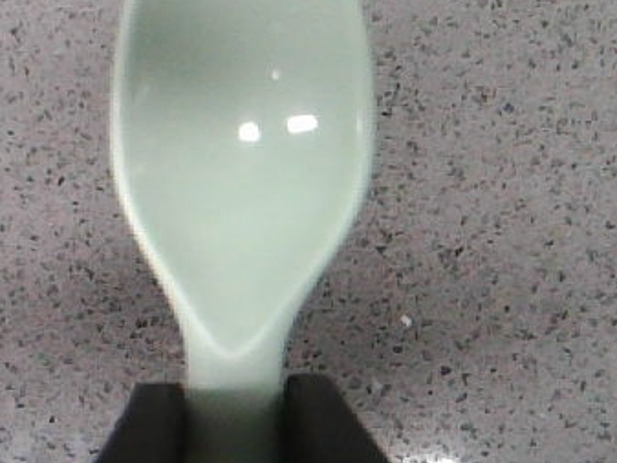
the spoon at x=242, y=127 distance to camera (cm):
11.8
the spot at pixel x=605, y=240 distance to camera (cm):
28.8
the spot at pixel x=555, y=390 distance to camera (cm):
28.1
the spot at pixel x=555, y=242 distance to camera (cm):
28.7
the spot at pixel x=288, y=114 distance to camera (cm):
11.9
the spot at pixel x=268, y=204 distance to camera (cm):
12.0
